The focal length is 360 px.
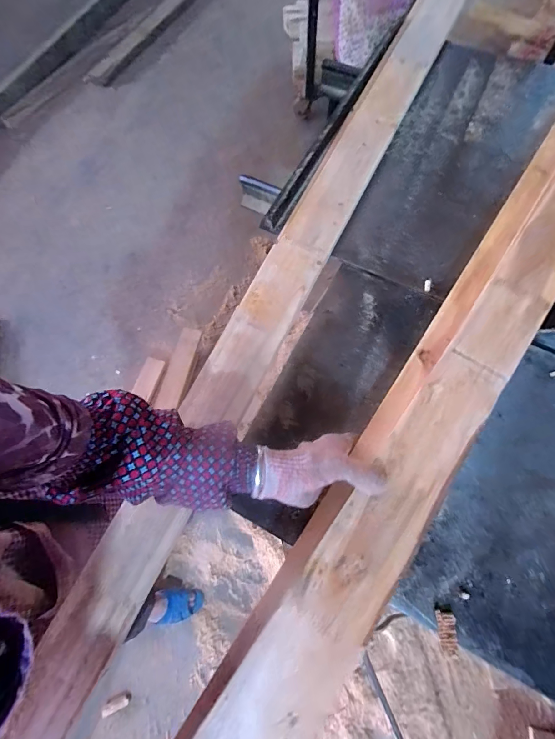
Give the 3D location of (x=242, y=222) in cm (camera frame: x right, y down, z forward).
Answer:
(-15.2, -63.6, 154.4)

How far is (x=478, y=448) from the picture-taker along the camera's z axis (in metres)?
0.475

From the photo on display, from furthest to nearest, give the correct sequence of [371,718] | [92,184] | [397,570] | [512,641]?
[92,184]
[371,718]
[512,641]
[397,570]

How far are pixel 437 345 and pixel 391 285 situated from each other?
137 millimetres

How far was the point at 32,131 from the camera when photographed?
1.641 m

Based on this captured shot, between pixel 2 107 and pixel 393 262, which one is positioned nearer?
pixel 393 262

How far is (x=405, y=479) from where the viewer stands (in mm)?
390

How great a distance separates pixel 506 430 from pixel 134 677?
3.928 feet

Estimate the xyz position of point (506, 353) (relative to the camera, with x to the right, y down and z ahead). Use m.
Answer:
(0.281, -0.019, 0.438)

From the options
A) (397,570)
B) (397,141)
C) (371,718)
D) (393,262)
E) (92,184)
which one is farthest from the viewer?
(92,184)

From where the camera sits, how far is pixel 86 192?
1.587 m

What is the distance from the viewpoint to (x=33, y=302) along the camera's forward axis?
4.764 ft

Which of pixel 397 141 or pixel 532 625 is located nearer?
pixel 532 625

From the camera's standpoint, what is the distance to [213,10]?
1881 millimetres

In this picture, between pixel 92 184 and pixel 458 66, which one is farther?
pixel 92 184

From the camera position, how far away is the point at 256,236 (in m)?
1.478

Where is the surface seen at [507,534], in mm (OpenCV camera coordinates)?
(285, 204, 442)

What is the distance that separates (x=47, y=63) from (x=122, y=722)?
2647mm

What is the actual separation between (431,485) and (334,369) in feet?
0.674

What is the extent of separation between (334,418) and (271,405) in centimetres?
9.2

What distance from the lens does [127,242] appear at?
1.535m

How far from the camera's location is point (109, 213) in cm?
155.3

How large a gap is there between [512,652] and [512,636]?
1.5 centimetres
